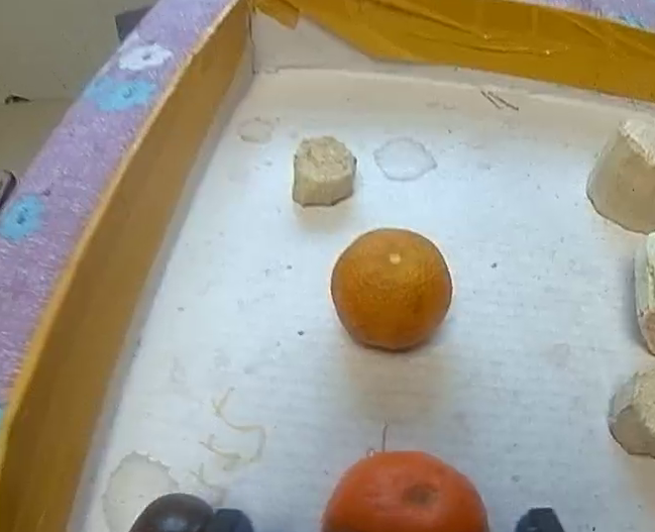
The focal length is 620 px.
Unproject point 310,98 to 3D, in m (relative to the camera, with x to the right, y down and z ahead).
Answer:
(-0.008, -0.069, 0.249)

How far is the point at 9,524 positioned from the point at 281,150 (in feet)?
0.522

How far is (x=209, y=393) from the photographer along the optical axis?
16.1cm

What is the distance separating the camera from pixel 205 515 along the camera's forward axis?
0.120m

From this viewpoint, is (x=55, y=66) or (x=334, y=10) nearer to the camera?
(x=334, y=10)

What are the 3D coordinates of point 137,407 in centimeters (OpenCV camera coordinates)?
(-5.2, 3.7, 15.8)

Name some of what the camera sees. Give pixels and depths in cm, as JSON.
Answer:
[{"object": "shallow yellow-rimmed white tray", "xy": [604, 40], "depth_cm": 23.3}, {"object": "round orange mandarin", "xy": [407, 530], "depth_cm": 11.0}]

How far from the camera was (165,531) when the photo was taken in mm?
116

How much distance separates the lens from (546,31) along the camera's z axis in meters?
0.237

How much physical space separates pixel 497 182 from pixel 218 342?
114mm

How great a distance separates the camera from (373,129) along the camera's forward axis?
235 millimetres

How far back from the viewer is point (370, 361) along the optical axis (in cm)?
16.7

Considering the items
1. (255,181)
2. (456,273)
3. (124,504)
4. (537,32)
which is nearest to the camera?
(124,504)

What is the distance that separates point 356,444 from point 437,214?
0.087m

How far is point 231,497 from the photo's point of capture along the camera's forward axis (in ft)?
0.466

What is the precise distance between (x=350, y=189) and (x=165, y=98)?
0.068 m

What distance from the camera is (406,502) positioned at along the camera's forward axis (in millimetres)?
113

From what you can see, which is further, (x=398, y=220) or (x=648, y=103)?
(x=648, y=103)
